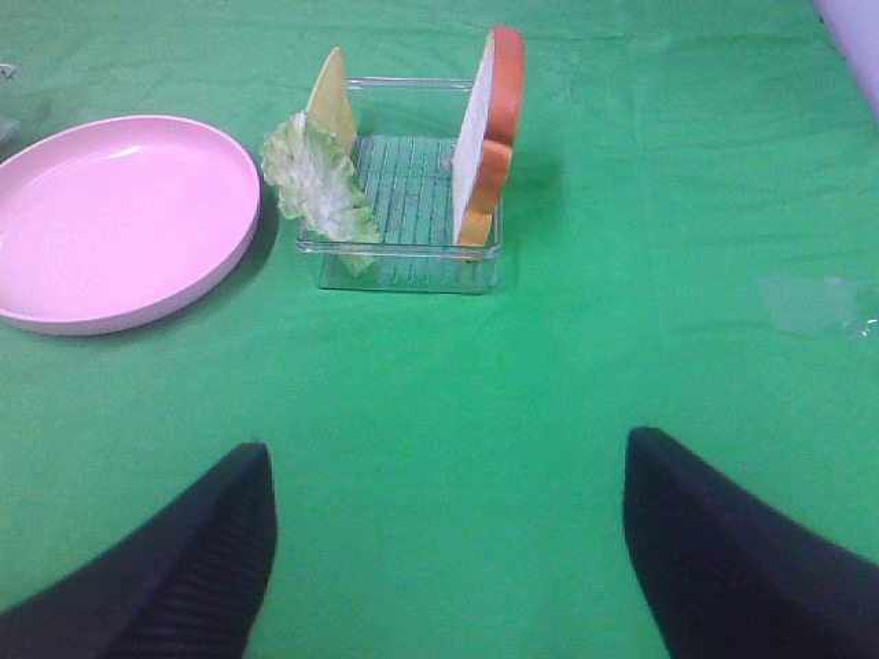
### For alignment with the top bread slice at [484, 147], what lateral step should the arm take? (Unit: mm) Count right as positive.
33

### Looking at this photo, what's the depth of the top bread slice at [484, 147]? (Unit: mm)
414

